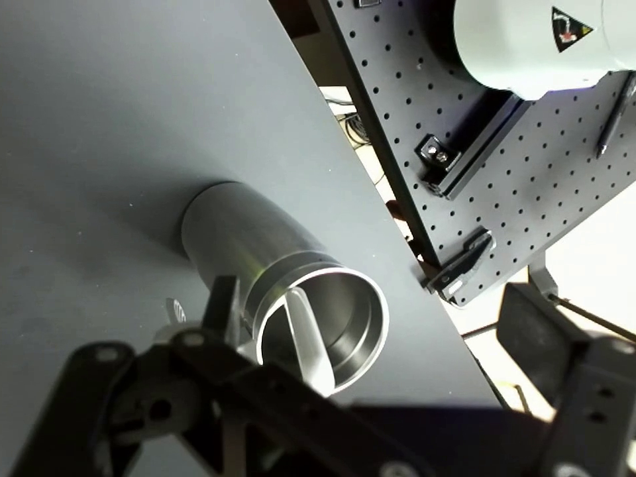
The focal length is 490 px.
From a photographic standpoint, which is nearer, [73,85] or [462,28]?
[73,85]

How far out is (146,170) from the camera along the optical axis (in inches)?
17.06

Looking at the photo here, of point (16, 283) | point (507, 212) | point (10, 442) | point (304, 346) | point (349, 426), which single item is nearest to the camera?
point (349, 426)

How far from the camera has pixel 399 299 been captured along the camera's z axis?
602mm

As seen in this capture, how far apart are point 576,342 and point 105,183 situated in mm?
395

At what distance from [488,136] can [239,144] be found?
0.897 ft

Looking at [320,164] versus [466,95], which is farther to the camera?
[466,95]

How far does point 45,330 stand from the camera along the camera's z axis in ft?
1.433

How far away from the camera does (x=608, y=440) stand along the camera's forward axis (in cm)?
8.2

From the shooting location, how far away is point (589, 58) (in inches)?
16.04

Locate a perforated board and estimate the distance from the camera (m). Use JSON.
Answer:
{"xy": [503, 179], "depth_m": 0.610}

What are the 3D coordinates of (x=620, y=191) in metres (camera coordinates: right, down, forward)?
(0.417, -0.065, 0.710)

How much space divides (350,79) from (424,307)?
0.296m

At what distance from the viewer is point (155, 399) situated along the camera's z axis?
11.0cm

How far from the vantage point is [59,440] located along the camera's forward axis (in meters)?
0.080

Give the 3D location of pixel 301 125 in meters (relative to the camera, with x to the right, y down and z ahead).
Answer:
(-0.017, -0.112, 0.484)

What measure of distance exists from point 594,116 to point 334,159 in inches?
14.34

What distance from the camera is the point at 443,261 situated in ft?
2.002
